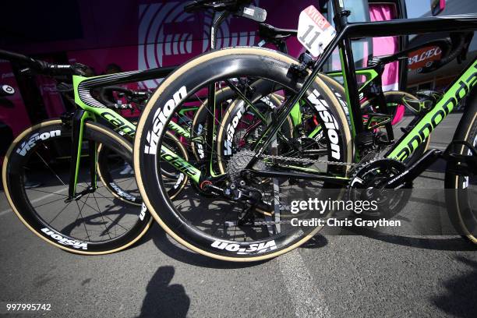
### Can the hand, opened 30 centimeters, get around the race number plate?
yes

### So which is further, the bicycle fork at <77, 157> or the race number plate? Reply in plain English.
The bicycle fork lies farther out.

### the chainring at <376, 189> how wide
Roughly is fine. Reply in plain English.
It's about 22 centimeters across.

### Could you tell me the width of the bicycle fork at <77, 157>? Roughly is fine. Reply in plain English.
I'd put it at 9 centimeters.

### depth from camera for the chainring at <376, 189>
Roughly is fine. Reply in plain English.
Roughly 82 centimeters from the viewpoint.

